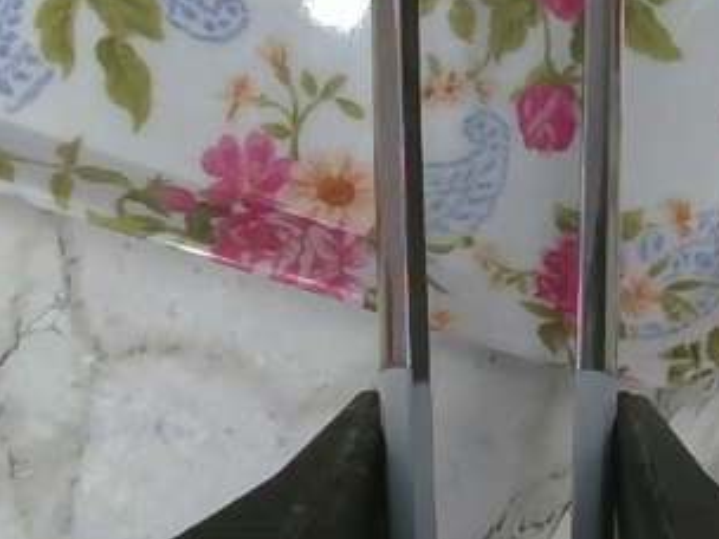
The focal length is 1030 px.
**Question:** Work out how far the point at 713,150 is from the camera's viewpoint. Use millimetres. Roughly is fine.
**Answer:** 186 millimeters

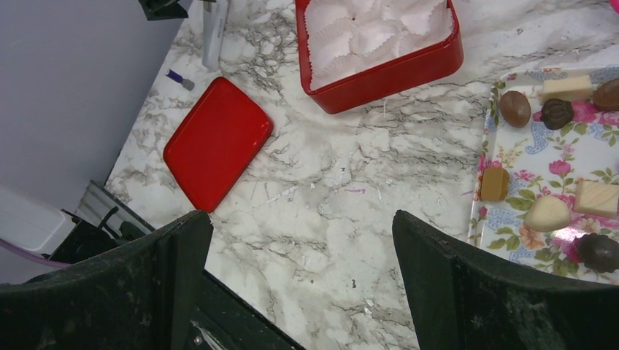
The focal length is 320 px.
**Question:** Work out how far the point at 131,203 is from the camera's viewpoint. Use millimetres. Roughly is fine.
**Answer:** 606 millimeters

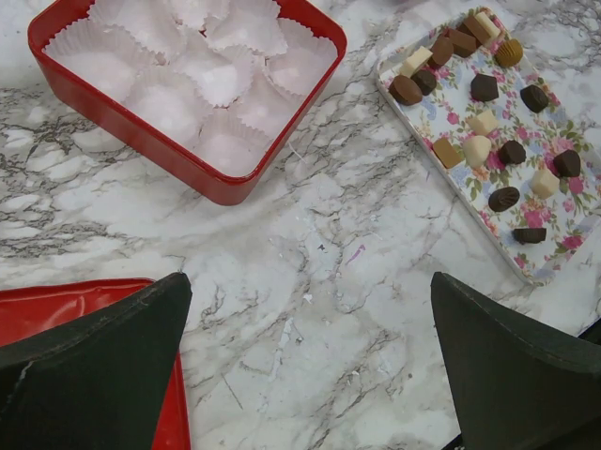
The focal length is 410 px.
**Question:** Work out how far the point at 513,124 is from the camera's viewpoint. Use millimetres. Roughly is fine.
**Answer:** 468 millimeters

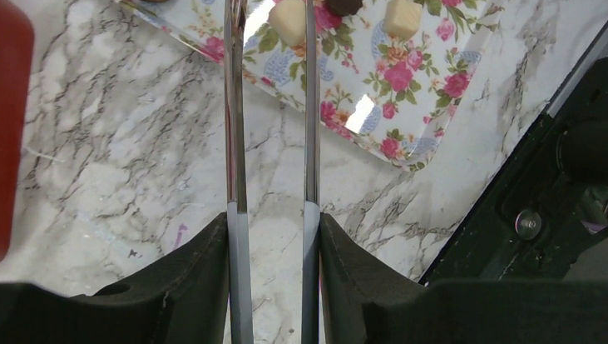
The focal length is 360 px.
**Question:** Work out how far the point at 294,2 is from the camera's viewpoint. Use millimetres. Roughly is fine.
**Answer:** 266 millimeters

